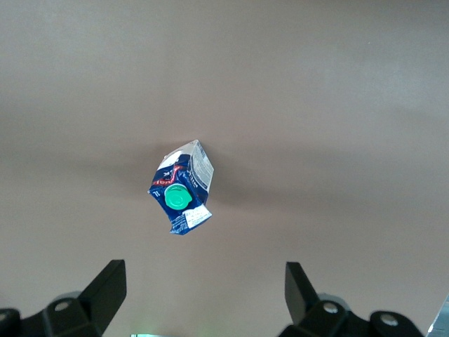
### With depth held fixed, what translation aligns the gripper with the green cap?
Left: 5.0 cm / up: 0.1 cm.

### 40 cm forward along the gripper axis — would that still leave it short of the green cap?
No.

